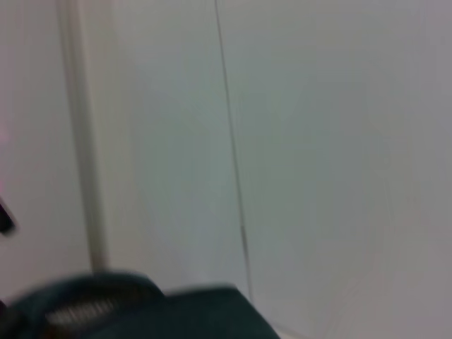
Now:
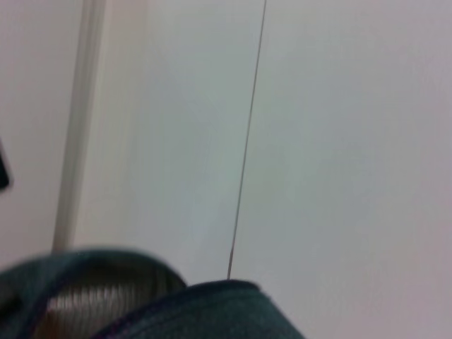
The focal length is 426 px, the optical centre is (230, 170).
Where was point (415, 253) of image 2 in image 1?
[386, 188]
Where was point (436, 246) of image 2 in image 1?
[400, 177]
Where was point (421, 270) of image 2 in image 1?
[395, 201]
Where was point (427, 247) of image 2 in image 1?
[394, 179]
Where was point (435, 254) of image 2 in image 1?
[402, 184]
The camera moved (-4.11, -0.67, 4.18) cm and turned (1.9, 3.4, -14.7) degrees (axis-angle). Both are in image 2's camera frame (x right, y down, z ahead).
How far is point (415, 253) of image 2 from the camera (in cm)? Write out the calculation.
Match in image 1: (386, 188)
Lens distortion: small
With the camera's turn undone = (386, 188) rotated by (-1.9, -3.4, 14.7) degrees = (347, 237)
Shift in x = 347 - 415 = -68 px
Pixels from centre = 347 - 230 = 117 px
Depth = (focal length · move right - pixels from centre · move ahead) / shift = (426 · (-4.11) - 117 · 4.18) / (-68) = (-1750.86 - 489.06) / (-68) = -2239.92 / (-68) = 32.9 cm
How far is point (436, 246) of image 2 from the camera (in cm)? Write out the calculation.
Match in image 1: (400, 177)
Lens distortion: small
With the camera's turn undone = (400, 177) rotated by (-1.9, -3.4, 14.7) degrees = (363, 230)
Shift in x = 363 - 436 = -73 px
Pixels from centre = 363 - 230 = 133 px
Depth = (focal length · move right - pixels from centre · move ahead) / shift = (426 · (-4.11) - 133 · 4.18) / (-73) = (-1750.86 - 555.94) / (-73) = -2306.8 / (-73) = 31.6 cm
